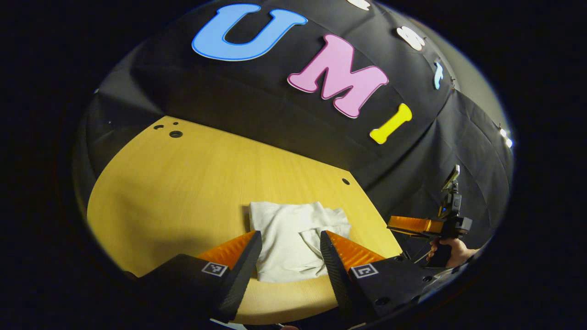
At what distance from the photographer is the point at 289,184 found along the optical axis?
1.644 ft

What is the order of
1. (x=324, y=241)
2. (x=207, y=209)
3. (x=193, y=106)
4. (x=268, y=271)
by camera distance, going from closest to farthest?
(x=324, y=241)
(x=268, y=271)
(x=207, y=209)
(x=193, y=106)

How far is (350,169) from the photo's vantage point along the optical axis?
83.8cm

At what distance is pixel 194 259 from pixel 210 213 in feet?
0.780

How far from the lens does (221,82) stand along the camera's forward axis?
37.2 cm

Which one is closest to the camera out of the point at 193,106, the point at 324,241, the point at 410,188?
the point at 324,241

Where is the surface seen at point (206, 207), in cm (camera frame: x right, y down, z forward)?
(-19.1, 10.0, 27.4)

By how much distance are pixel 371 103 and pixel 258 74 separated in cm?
44.9

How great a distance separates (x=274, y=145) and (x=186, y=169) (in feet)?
1.335

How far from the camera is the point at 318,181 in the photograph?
1.998ft

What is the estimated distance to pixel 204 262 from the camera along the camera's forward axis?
0.063m

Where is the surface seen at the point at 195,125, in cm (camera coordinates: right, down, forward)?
(-40.2, -19.6, 48.7)

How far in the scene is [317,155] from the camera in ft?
2.373

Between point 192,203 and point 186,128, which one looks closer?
point 192,203

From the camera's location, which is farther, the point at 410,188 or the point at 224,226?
the point at 410,188

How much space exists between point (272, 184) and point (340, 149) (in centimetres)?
41.7

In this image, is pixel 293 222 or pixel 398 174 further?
pixel 398 174

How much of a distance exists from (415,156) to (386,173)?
261 mm

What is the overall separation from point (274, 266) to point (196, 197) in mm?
237

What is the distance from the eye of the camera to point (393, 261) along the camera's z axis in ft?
0.199

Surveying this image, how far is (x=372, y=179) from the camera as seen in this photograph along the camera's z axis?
3.043 ft

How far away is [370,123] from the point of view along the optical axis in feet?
1.872

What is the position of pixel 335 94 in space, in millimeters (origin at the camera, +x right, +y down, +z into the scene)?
(152, -300, 452)
